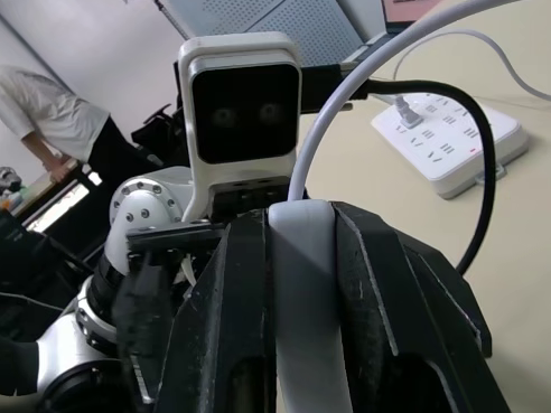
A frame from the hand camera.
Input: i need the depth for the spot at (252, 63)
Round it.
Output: 0.15 meters
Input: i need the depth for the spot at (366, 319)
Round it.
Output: 0.07 meters
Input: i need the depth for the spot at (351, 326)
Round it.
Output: 0.08 meters
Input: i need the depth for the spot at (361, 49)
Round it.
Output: 1.13 meters
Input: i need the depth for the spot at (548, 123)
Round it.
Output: 0.38 meters
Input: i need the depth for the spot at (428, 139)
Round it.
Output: 0.41 meters
